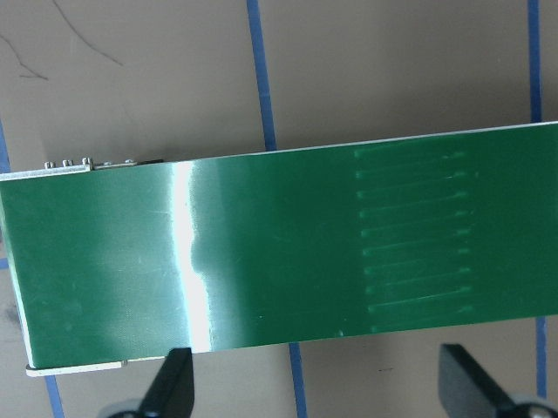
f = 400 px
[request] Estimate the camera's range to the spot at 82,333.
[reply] 12.4 inches from the camera.
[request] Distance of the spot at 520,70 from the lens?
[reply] Maybe 14.1 inches.
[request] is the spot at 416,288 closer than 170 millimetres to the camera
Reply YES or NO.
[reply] NO
